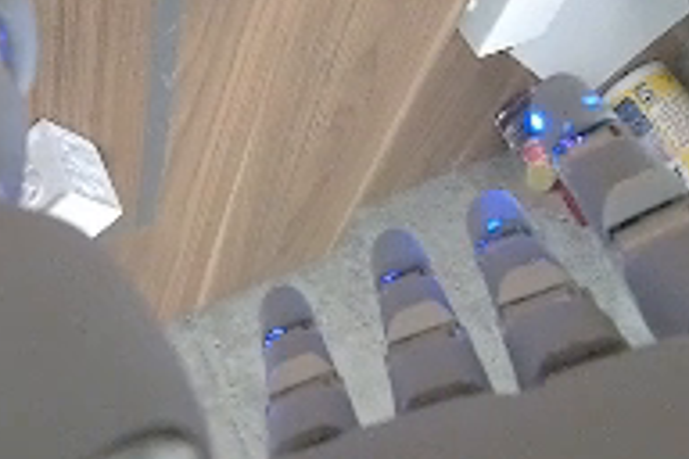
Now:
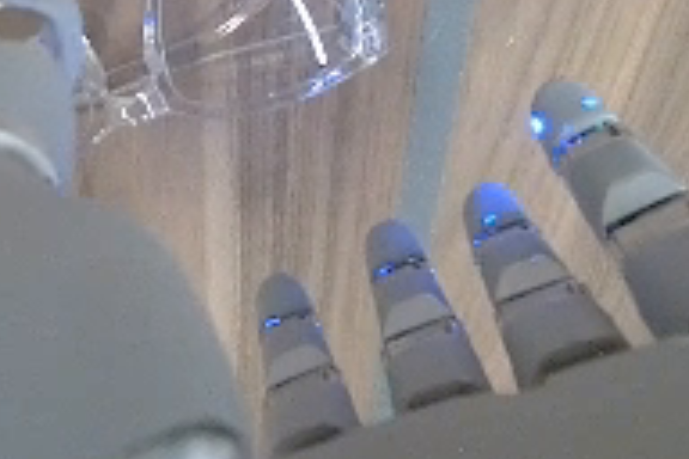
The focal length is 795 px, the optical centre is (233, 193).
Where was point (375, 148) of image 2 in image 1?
out of view
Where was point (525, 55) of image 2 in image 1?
out of view
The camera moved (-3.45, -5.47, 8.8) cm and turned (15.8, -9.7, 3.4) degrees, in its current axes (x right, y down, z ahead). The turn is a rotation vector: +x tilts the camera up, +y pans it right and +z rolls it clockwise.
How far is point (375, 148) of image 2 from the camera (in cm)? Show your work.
In image 1: out of view, so can't triangulate
Depth by eye: about 27.2 cm
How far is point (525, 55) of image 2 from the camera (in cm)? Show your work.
In image 1: out of view, so can't triangulate
Depth by eye: about 27.5 cm
